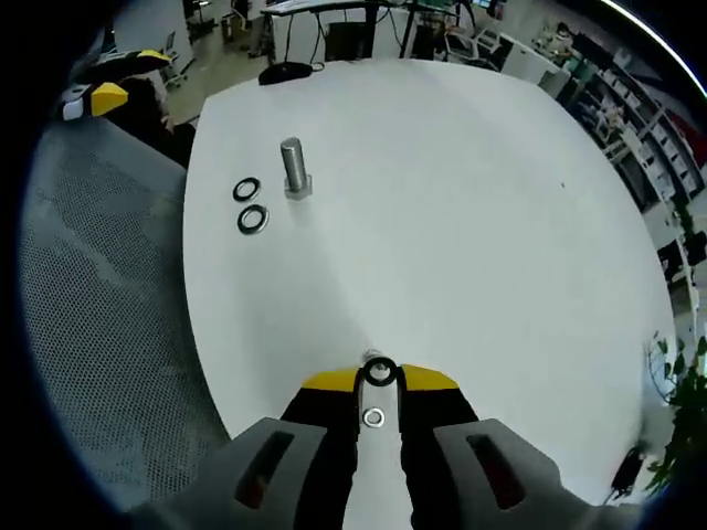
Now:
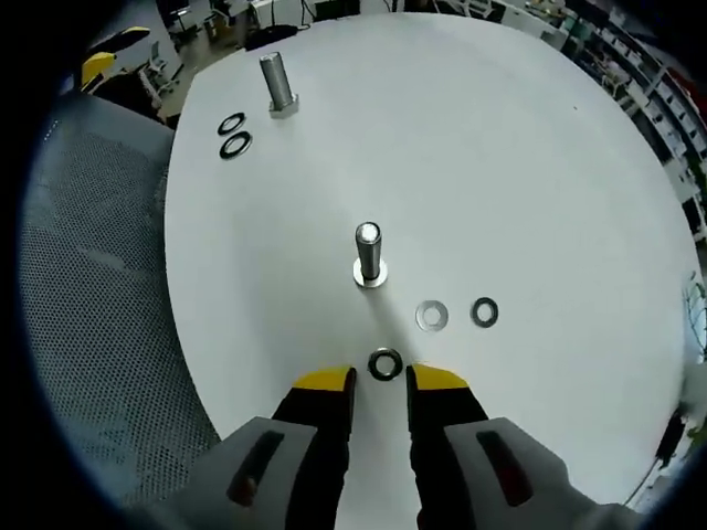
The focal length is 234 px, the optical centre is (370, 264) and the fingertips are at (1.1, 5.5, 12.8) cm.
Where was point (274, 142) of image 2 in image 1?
[288, 225]
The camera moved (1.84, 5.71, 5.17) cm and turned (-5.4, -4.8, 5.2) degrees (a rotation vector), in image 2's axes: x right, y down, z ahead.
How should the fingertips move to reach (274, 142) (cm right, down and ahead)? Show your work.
Match in image 1: (288, 225)
Lens distortion: too large to triangulate
Depth by eye ≈ 17.8 cm
Right of the camera ≈ -8.6 cm
Down from the camera ≈ -11.0 cm
Offset = (right, down, depth) - fingertips = (-8.6, -11.0, 17.8) - (1.1, 5.5, 12.8) = (-9.7, -16.5, 5.0) cm
If I closed now, would that point be between the fingertips? no
